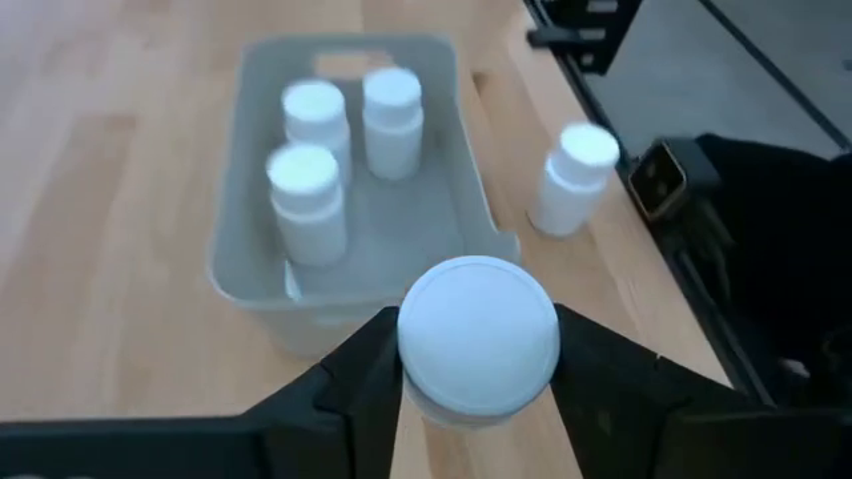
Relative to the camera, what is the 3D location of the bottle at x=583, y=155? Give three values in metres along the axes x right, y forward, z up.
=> (0.089, 0.248, 0.052)
